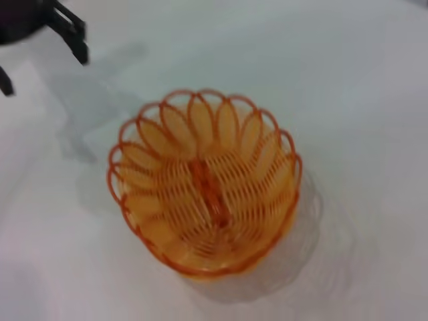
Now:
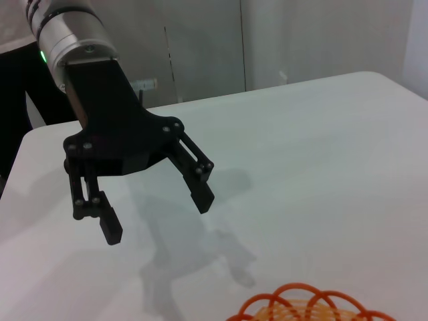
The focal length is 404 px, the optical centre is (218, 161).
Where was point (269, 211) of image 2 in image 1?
[165, 63]
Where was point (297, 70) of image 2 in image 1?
out of view
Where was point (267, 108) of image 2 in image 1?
out of view
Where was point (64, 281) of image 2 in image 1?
[2, 149]
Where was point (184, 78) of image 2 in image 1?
out of view
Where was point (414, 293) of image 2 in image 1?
[275, 91]
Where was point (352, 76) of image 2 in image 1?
out of view
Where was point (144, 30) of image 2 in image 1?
out of view
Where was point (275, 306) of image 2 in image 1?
[165, 112]
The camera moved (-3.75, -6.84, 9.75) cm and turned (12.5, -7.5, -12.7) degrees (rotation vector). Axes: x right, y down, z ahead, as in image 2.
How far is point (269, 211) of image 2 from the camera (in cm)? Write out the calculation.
Match in image 1: (165, 63)
Lens distortion: small
With the camera's turn undone = (165, 63) rotated by (-12.5, 7.5, 12.7) degrees = (231, 150)
Shift in y = 150 - 211 = -61 px
Pixels from centre = 150 - 161 = -11 px
Depth = (focal length * move down - pixels from centre * move ahead) / shift = (404 * (-6.84) - (-11) * 9.75) / (-61) = (-2763.36 - (-107.25)) / (-61) = -2656.11 / (-61) = 43.5 cm
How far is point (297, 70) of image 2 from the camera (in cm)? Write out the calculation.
Match in image 1: out of view, so can't triangulate
Depth by eye: about 127.8 cm
